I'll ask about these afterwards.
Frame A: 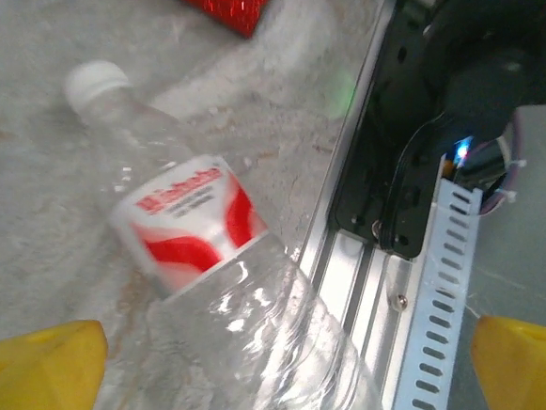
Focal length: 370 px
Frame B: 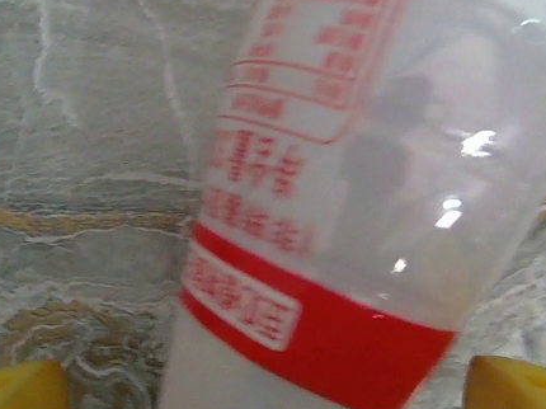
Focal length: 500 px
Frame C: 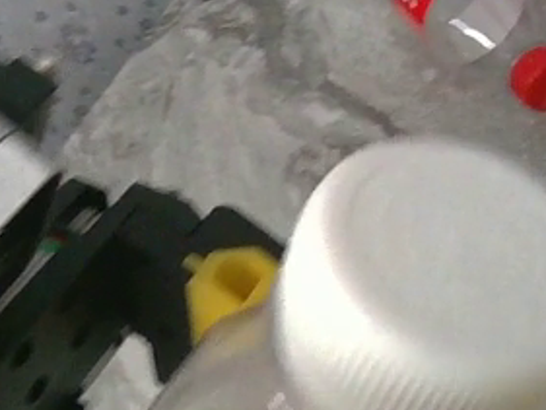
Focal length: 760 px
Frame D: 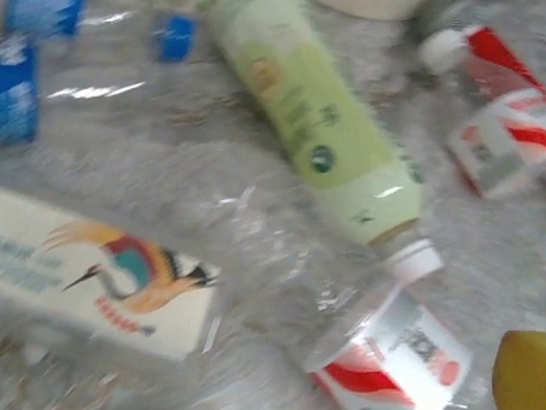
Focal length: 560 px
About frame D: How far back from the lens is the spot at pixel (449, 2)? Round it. 18 inches
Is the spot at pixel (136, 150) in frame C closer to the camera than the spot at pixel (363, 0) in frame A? Nope
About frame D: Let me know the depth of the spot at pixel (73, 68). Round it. 13 inches
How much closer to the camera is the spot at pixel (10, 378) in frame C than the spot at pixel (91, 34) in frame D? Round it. 7 inches
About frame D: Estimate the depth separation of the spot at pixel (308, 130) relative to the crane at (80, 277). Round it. 4 inches
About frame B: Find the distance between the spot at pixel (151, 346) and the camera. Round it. 4 inches
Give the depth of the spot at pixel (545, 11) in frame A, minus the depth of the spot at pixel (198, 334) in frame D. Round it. -4 inches
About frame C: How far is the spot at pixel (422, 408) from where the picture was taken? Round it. 3 inches
